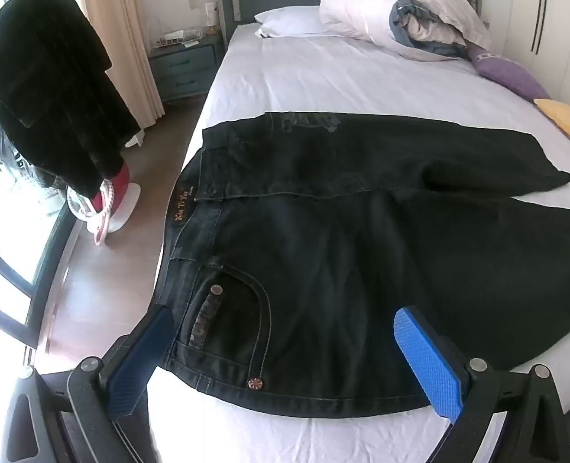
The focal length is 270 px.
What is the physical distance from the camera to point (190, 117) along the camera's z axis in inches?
62.36

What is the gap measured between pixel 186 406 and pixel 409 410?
0.633 ft

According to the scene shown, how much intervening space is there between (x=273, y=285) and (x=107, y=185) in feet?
3.07

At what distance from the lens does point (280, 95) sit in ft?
1.80

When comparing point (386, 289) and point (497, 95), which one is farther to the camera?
point (497, 95)

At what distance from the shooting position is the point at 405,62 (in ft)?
2.49

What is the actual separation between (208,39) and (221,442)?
73.68 inches

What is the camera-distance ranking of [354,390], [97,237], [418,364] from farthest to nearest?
[97,237], [354,390], [418,364]

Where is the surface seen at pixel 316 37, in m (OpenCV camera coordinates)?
(0.145, -0.908, 1.015)

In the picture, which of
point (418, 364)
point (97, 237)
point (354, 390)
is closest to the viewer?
point (418, 364)

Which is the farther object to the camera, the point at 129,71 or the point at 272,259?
the point at 129,71

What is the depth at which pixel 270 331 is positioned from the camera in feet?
0.70

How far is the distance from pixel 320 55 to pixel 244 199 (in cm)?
75.5

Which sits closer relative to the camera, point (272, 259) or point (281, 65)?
point (272, 259)

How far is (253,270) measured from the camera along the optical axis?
0.25m

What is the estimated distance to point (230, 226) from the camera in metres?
0.28

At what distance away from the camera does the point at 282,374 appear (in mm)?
192

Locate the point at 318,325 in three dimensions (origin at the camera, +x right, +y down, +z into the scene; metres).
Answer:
(0.028, 0.079, 0.218)

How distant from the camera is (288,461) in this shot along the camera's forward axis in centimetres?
15.9

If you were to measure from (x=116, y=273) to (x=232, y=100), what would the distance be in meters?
0.82

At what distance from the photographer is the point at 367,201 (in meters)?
0.30

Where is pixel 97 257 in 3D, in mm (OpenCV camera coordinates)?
(-824, 110, 976)

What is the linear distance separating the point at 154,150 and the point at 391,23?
54.07 inches
